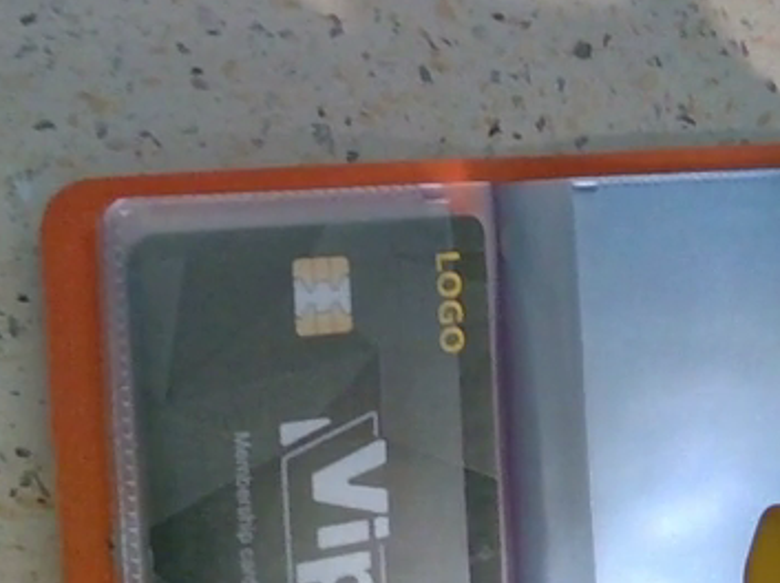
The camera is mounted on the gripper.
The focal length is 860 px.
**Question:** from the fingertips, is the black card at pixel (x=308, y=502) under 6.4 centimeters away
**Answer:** yep

